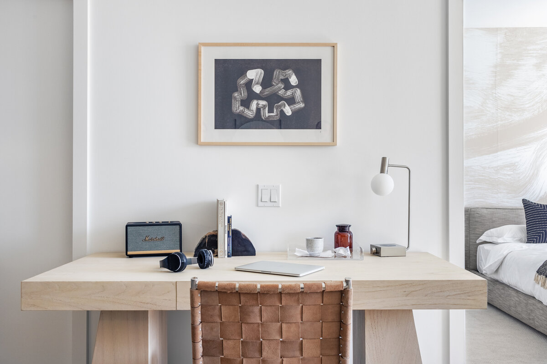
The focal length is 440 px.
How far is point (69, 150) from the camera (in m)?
2.315
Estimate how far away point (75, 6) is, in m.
2.251
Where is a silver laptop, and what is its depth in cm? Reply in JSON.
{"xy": [280, 268], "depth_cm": 182.0}
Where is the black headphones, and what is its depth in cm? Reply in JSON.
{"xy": [183, 261], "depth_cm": 181.7}
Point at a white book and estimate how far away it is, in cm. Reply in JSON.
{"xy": [221, 227], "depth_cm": 210.3}
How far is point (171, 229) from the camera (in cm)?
213.6
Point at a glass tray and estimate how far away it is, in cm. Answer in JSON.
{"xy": [301, 245], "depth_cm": 222.4}
